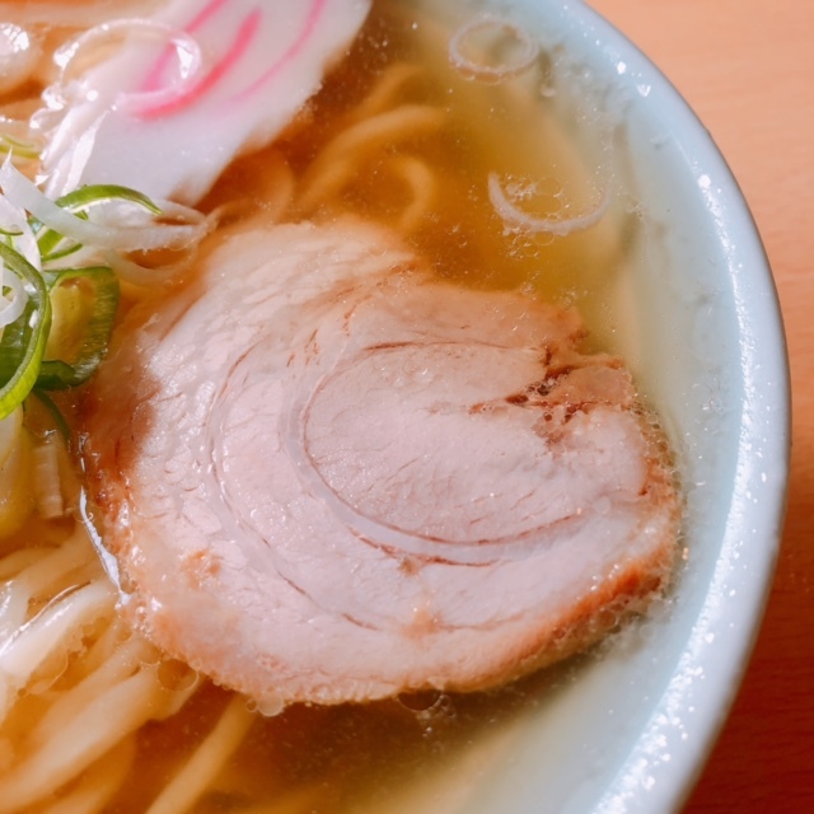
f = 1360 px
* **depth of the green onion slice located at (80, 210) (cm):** 20.2
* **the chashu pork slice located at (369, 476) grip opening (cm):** 7.9
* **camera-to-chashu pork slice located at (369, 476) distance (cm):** 18.0
